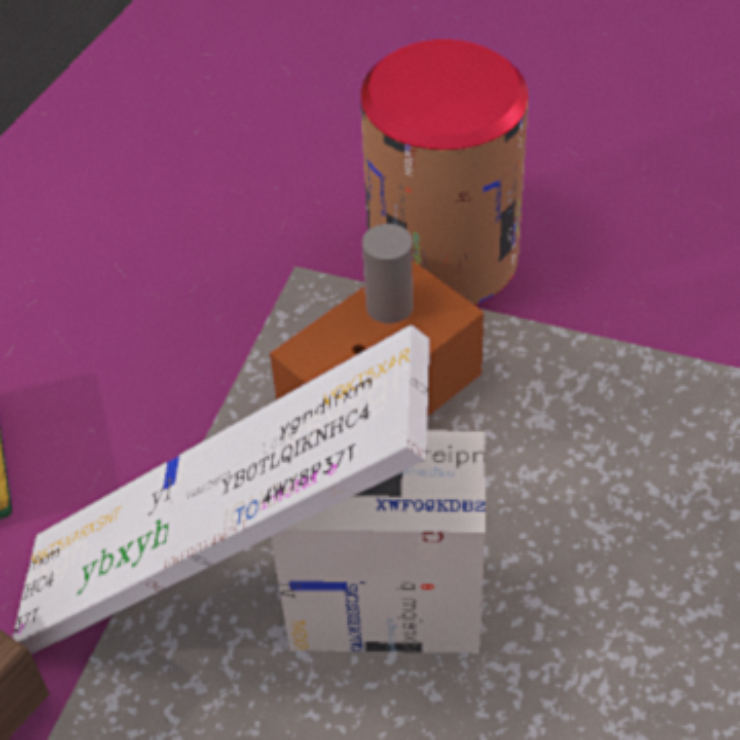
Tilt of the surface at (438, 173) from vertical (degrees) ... 0 deg
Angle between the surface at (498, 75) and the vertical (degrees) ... 89 deg
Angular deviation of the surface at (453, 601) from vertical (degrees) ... 0 deg
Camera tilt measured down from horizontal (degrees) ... 50 deg
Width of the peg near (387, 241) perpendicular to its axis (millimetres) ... 21 mm
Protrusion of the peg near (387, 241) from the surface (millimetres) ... 40 mm
